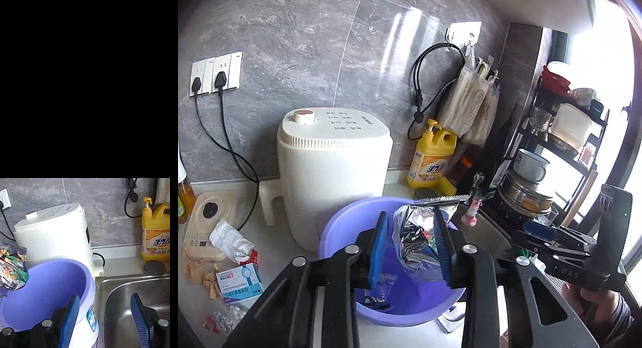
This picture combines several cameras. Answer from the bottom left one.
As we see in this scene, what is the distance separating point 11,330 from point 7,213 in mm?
630

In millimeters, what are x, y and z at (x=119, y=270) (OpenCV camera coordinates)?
(126, 28, 503)

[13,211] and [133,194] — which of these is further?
[13,211]

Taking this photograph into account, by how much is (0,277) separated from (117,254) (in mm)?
475

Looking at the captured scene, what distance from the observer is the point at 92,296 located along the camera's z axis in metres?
0.212

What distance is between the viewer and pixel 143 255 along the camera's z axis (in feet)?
1.636

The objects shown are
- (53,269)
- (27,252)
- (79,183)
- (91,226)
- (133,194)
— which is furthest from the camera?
(91,226)

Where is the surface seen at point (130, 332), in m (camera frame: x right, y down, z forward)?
(0.144, 0.233, 0.406)

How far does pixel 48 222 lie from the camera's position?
12.05 inches

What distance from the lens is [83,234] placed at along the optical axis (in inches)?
14.58

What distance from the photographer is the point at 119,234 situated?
0.534 m

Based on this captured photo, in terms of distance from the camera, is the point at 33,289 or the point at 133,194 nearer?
the point at 33,289

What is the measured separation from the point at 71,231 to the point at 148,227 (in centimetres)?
26.5

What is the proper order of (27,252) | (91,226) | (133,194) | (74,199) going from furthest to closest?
(91,226) > (74,199) > (133,194) > (27,252)

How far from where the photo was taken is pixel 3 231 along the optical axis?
1.973 feet

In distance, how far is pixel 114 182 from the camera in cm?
42.4

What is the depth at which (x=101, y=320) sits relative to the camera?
0.349m

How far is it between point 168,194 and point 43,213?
0.393 meters

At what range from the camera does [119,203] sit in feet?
1.523

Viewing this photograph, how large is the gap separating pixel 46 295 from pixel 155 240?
0.390 m

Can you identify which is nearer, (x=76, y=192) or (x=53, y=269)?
(x=53, y=269)

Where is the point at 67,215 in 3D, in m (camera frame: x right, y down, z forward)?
(-0.042, -0.108, 0.312)

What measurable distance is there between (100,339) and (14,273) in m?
0.245
